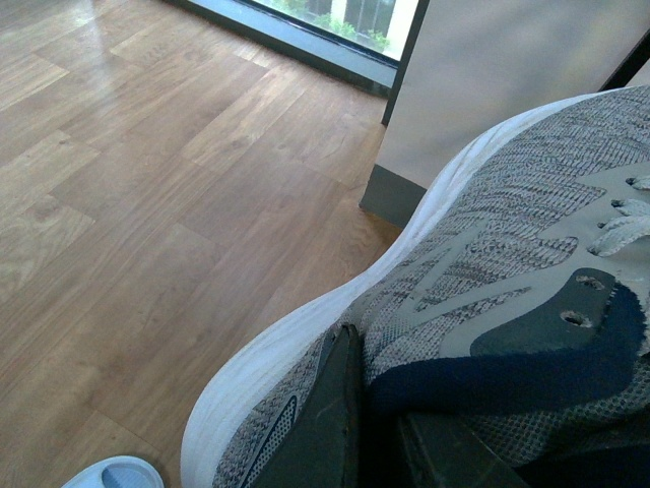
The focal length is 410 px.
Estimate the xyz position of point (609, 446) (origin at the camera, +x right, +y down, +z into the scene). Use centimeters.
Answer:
(5.2, 3.6, 7.3)

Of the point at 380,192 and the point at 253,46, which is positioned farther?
the point at 253,46

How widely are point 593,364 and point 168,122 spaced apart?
0.980m

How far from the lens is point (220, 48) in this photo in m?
1.104

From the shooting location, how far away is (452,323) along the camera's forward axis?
7.7cm

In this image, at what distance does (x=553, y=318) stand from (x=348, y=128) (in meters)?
0.975

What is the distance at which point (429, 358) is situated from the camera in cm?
7.2

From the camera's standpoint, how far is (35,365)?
1.866 feet

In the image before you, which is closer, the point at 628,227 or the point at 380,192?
the point at 628,227

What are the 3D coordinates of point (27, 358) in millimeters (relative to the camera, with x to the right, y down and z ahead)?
(-423, 155, 573)

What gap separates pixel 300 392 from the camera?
0.095m

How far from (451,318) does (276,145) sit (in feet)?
2.903

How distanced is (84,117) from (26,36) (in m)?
0.361

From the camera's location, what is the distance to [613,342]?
6.7 centimetres

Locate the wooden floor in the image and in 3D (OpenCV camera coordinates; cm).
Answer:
(152, 203), at (-32.7, -8.7, 76.9)

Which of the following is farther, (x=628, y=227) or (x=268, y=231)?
(x=268, y=231)

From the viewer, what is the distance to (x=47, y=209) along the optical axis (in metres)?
0.727

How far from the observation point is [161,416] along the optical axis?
1.804 feet

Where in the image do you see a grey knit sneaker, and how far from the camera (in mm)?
(489,254), 95 mm
